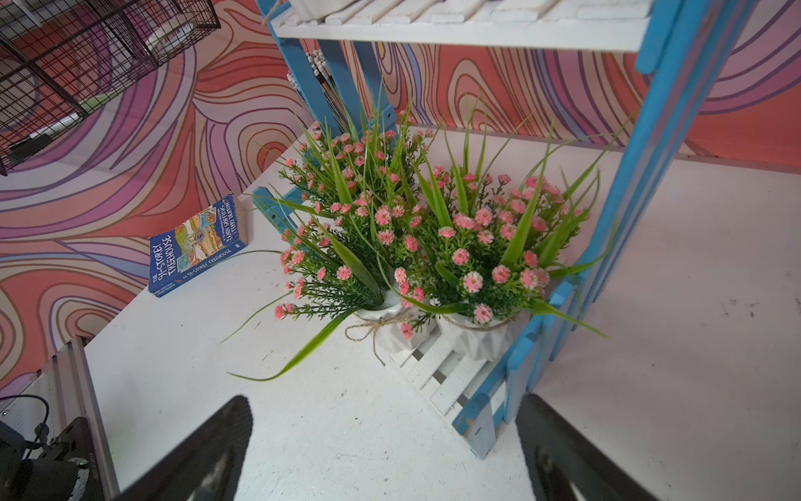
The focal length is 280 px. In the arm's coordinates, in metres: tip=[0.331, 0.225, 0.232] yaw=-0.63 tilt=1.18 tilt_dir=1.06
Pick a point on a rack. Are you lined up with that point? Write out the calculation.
Rack: at (682, 35)
Spot straight below the gripper: (454, 471)
Error right in the image ≈ 0.100 m
Error up in the image ≈ 0.069 m
Image right, in the arm's axes = (cos(yaw), sin(yaw)) = (cos(-0.63), sin(-0.63)) = (0.808, -0.589)
Image up, in the arm's axes = (-sin(yaw), cos(yaw)) = (0.589, 0.808)
Move = error right × image right + error up × image up = 0.100 × (0.808, -0.589) + 0.069 × (0.589, 0.808) = (0.121, -0.003) m
Goal = tip + move = (0.331, 0.225) + (0.121, -0.003) = (0.452, 0.222) m
Length of the move = √(0.121² + (-0.003)²) = 0.121 m
Lined up (within 0.02 m)? 0.121 ≥ 0.02, so no
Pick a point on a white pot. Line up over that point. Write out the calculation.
White pot: at (485, 345)
Spot straight below the gripper: (454, 471)
Error right in the image ≈ 0.044 m
Error up in the image ≈ 0.078 m
Image right, in the arm's axes = (cos(yaw), sin(yaw)) = (cos(-0.63), sin(-0.63)) = (0.808, -0.589)
Image up, in the arm's axes = (-sin(yaw), cos(yaw)) = (0.589, 0.808)
Move = error right × image right + error up × image up = 0.044 × (0.808, -0.589) + 0.078 × (0.589, 0.808) = (0.081, 0.037) m
Goal = tip + move = (0.331, 0.225) + (0.081, 0.037) = (0.412, 0.262) m
Length of the move = √(0.081² + 0.037²) = 0.089 m
Lined up to begin with (within 0.02 m)? 0.089 ≥ 0.02, so no
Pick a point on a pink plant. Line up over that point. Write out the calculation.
Pink plant: at (474, 280)
Spot straight below the gripper: (454, 471)
Error right in the image ≈ 0.039 m
Error up in the image ≈ 0.070 m
Image right, in the arm's axes = (cos(yaw), sin(yaw)) = (cos(-0.63), sin(-0.63)) = (0.808, -0.589)
Image up, in the arm's axes = (-sin(yaw), cos(yaw)) = (0.589, 0.808)
Move = error right × image right + error up × image up = 0.039 × (0.808, -0.589) + 0.070 × (0.589, 0.808) = (0.073, 0.034) m
Goal = tip + move = (0.331, 0.225) + (0.073, 0.034) = (0.404, 0.259) m
Length of the move = √(0.073² + 0.034²) = 0.081 m
Lined up to begin with (within 0.02 m)? 0.081 ≥ 0.02, so no
